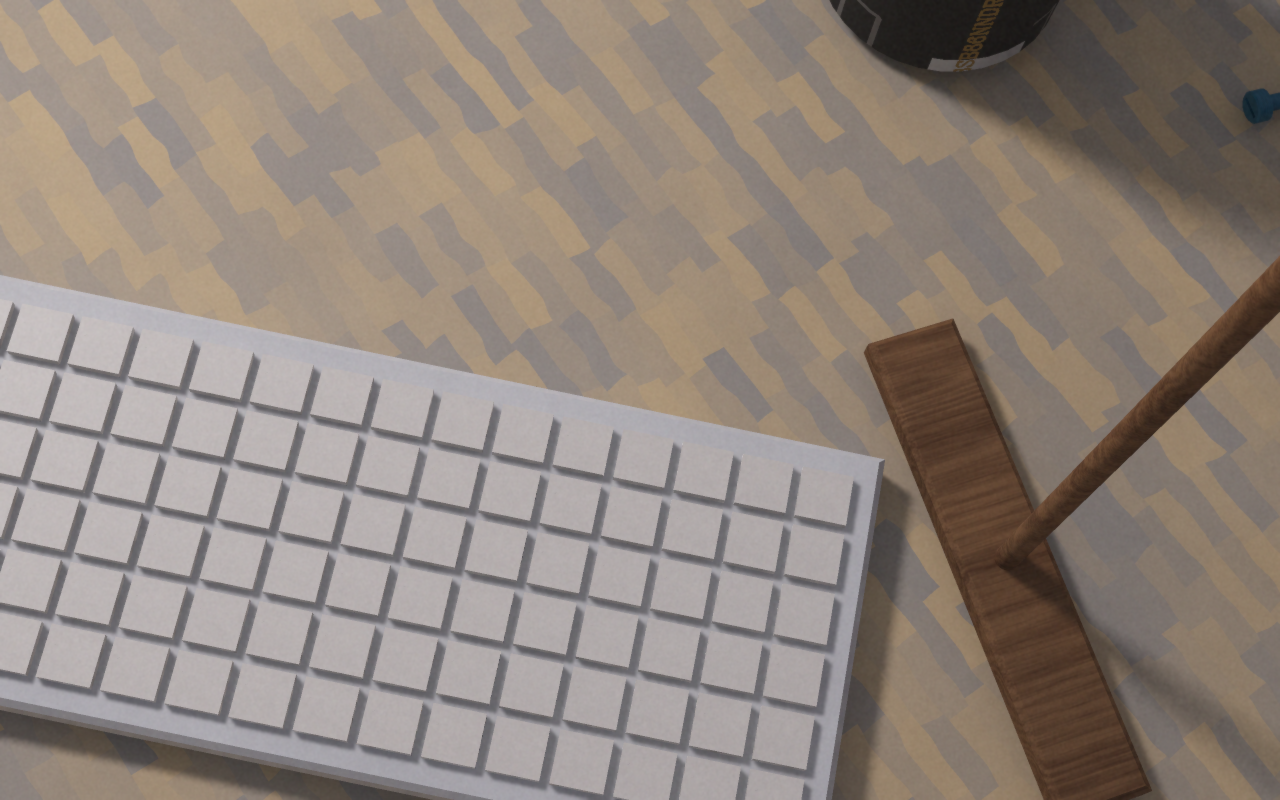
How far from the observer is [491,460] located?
58.6 cm

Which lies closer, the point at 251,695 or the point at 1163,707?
the point at 251,695

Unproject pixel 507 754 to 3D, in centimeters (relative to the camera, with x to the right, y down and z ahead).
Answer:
(-3.9, 10.3, 55.3)

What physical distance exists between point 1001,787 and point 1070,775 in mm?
22

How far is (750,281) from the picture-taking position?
628mm

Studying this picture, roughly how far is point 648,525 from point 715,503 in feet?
0.075

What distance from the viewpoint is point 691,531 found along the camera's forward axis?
1.903 feet

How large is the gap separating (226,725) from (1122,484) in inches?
11.43

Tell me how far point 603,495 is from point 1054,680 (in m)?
0.148

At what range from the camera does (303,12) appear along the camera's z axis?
649 millimetres

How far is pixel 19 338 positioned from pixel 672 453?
204 mm

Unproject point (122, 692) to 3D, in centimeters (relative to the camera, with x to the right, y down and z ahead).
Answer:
(-15.0, 8.5, 55.1)

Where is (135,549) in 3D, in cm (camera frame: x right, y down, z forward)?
(-15.1, 4.5, 56.9)

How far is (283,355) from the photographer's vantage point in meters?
0.592

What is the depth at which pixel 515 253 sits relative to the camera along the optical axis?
24.60 inches

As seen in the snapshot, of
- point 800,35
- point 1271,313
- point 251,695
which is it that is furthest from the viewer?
point 800,35

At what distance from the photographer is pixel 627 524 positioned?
579mm

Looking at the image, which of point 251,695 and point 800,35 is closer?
point 251,695

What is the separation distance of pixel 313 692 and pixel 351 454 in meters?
0.074

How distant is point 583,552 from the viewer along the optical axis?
0.575 metres

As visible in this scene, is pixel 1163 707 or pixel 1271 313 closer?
pixel 1271 313

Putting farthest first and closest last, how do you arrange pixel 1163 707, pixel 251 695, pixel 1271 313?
pixel 1163 707
pixel 251 695
pixel 1271 313

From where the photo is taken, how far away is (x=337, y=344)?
0.610m
